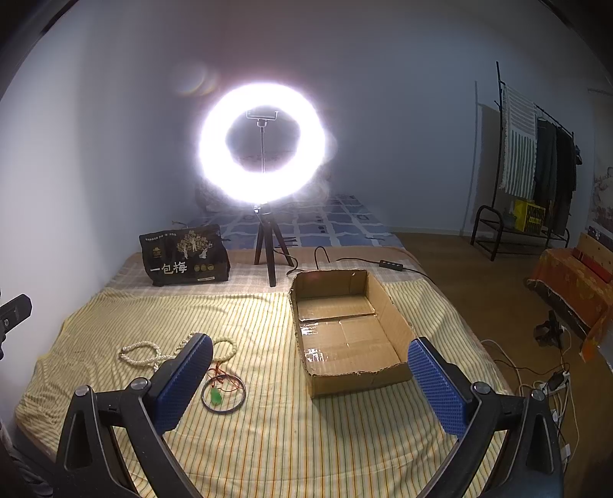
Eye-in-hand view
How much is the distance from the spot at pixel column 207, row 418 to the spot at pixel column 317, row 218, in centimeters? 102.3 cm
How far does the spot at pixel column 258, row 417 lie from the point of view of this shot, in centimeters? 27.0 cm
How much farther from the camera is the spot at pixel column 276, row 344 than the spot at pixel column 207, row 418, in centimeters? 13.8 cm
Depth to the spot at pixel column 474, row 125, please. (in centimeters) 144.8 cm
